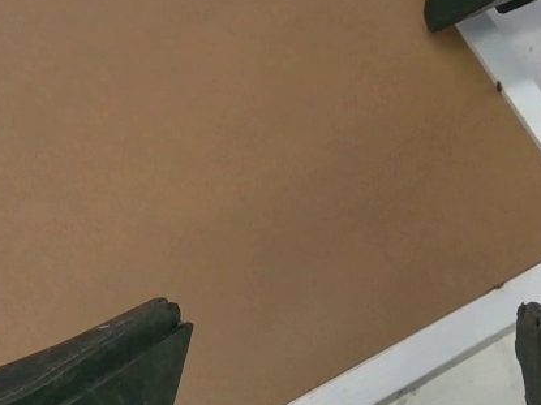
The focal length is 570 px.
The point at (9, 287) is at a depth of 0.284 meters.
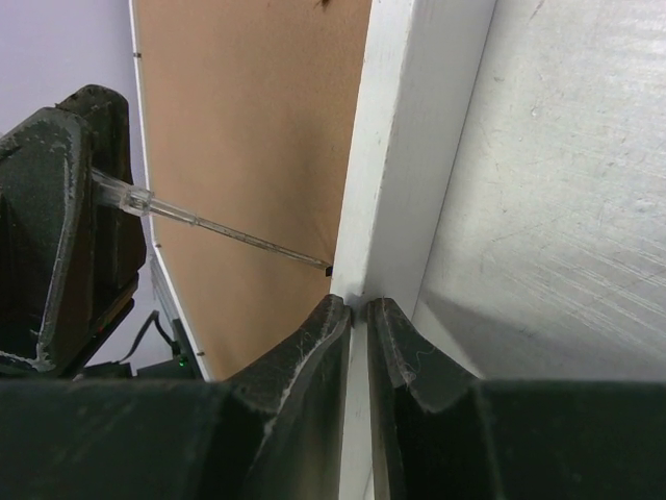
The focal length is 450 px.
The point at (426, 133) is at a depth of 0.122 meters.
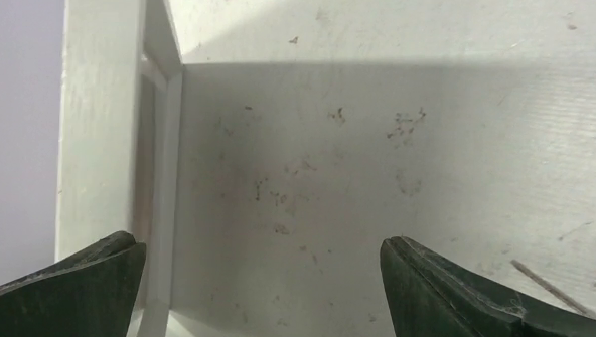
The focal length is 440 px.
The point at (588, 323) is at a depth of 0.078 meters.
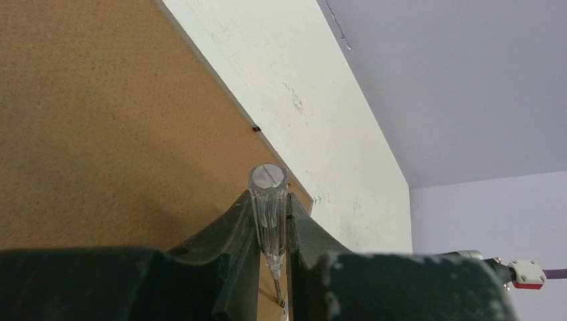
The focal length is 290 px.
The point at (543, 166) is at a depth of 0.624 meters.
